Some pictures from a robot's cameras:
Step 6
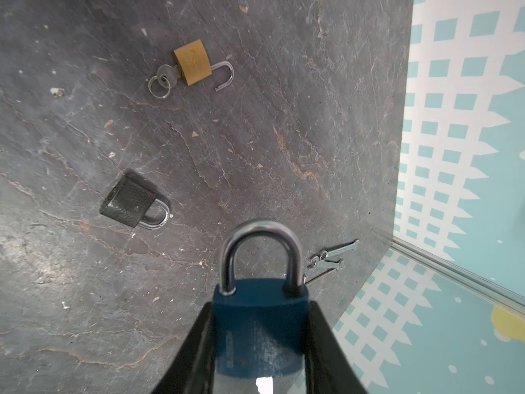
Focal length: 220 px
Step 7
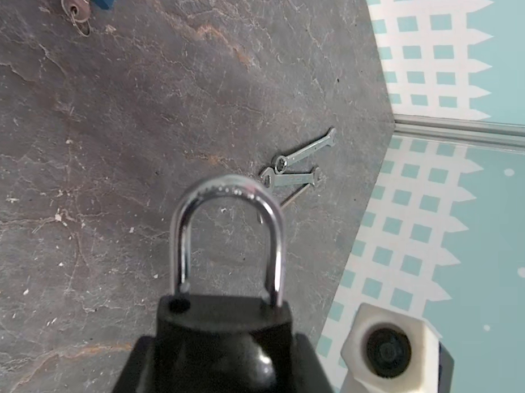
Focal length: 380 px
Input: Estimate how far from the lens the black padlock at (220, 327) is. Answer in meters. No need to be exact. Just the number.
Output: 0.09
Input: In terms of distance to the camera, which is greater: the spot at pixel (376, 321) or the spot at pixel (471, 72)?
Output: spot at pixel (471, 72)
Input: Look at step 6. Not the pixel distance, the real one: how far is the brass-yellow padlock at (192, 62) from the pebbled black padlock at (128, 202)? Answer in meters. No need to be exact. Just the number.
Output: 0.12
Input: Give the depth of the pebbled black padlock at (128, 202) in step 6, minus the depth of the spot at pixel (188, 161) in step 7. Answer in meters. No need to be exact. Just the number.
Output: -0.16
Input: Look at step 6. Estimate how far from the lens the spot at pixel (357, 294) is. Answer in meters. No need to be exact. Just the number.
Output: 0.73
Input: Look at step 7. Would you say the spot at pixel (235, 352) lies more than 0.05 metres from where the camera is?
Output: Yes
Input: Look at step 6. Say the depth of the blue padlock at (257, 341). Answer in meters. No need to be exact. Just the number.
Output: 0.09
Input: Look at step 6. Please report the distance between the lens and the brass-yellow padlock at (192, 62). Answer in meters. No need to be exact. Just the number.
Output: 0.17
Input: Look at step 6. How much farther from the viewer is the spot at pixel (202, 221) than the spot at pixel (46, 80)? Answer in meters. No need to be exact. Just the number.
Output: 0.11
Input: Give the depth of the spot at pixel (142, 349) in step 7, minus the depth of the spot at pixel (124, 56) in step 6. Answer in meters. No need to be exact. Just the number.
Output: -0.06
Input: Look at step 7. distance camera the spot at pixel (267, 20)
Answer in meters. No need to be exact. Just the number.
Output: 0.39
